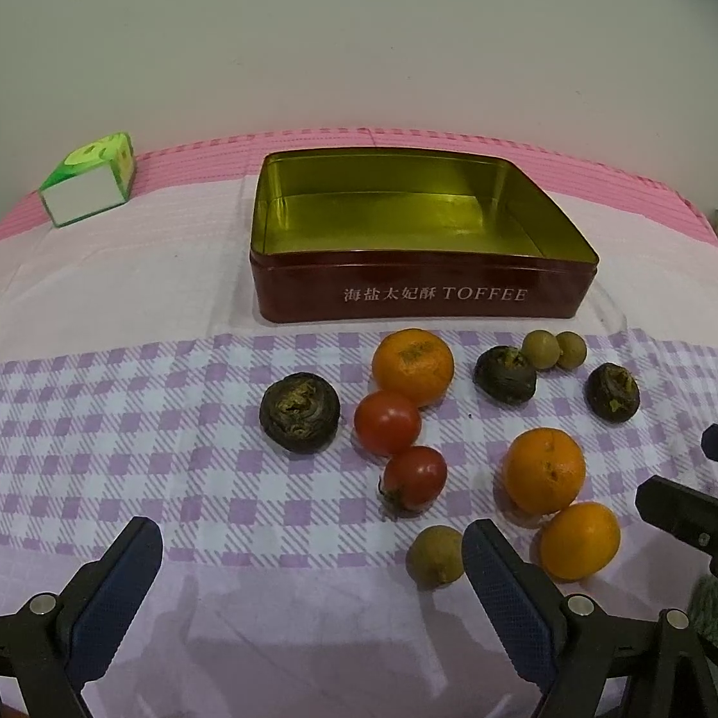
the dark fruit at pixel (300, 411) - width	1.5 inches.
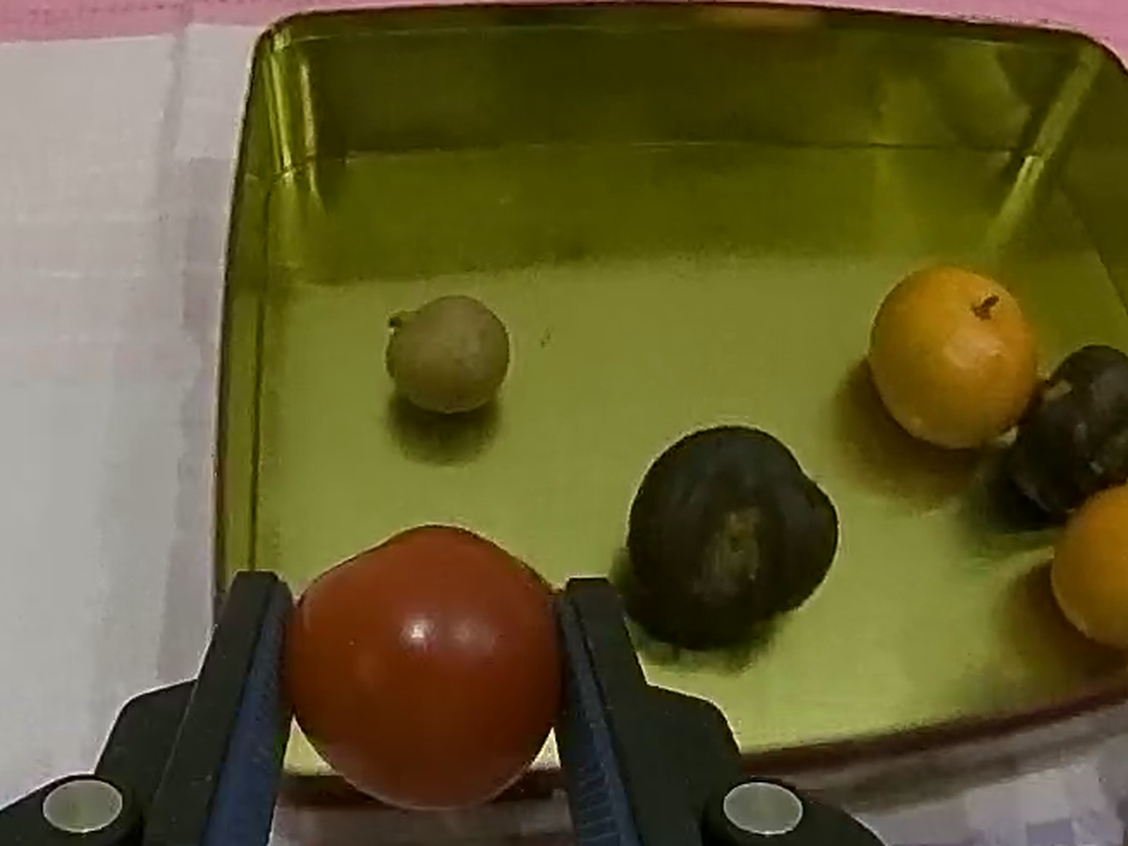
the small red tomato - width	1.1 inches.
